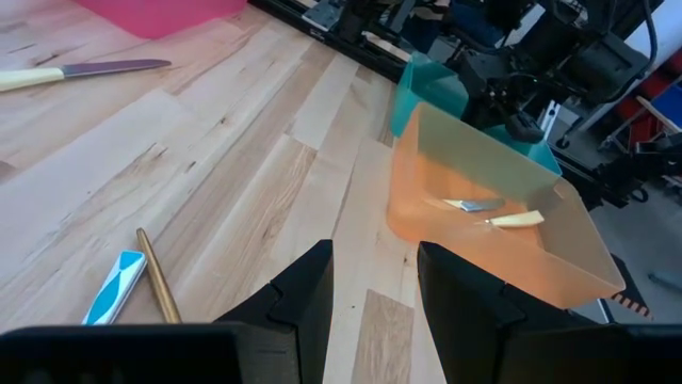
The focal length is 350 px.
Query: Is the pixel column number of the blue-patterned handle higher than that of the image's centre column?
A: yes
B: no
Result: B
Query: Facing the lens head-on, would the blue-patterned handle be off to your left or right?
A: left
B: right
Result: B
